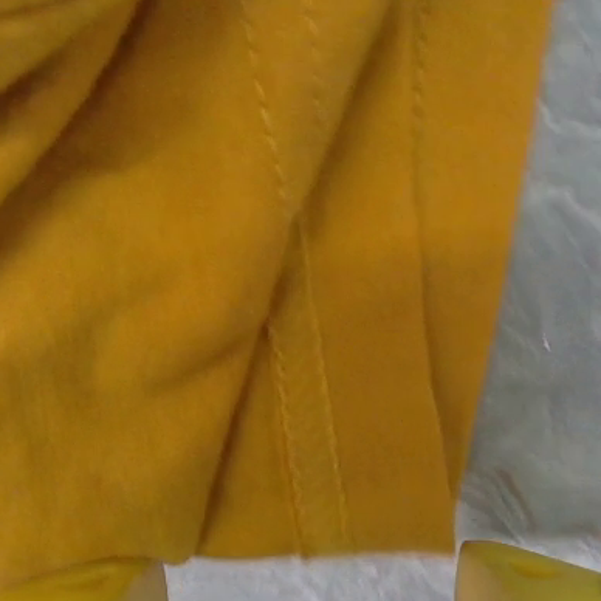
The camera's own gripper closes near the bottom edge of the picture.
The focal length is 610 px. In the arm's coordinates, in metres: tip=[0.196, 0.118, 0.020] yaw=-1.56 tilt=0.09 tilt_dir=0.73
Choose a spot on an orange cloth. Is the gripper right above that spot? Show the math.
Orange cloth: pixel (160, 240)
Where the gripper would land: (314, 543)
Gap right in the picture: about -0.020 m
Gap up in the picture: about 0.051 m
Picture right, in the arm's axes = (cos(yaw), sin(yaw)) = (cos(-1.56), sin(-1.56)) = (0.011, -1.000)
Picture up, in the arm's axes = (-sin(yaw), cos(yaw)) = (1.000, 0.011)
Move = gap right * picture right + gap up * picture up = -0.020 * (0.011, -1.000) + 0.051 * (1.000, 0.011) = (0.051, 0.021) m
Target = tip + move = (0.196, 0.118) + (0.051, 0.021) = (0.247, 0.139) m
Distance to move = sqrt(0.051^2 + 0.021^2) = 0.055 m
Lined up (within 0.02 m)? 0.055 >= 0.02, so no
